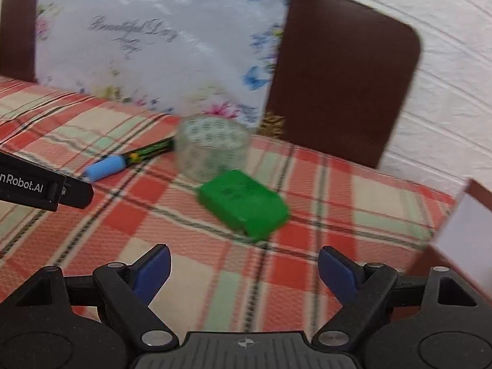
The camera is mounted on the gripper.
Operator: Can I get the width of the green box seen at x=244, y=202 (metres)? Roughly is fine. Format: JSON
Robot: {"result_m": 0.08}
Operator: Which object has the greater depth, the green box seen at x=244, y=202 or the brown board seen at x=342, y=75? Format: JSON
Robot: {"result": "brown board"}
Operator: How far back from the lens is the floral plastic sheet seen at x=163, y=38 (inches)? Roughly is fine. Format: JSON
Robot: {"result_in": 17}
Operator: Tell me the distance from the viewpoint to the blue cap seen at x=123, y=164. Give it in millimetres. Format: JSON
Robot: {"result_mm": 307}
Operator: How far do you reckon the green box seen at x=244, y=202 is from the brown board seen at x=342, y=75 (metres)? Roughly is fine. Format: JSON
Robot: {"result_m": 0.26}
